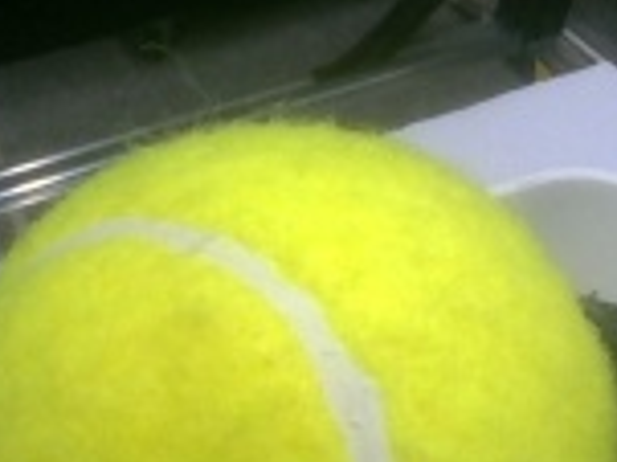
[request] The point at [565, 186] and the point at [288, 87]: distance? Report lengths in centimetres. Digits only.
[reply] 121.7
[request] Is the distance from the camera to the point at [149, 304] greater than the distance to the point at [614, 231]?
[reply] No.
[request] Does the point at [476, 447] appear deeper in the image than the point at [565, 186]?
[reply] No.
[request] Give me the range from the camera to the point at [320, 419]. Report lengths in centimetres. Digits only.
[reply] 6.8
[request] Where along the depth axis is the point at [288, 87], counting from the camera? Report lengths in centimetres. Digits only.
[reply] 139.1
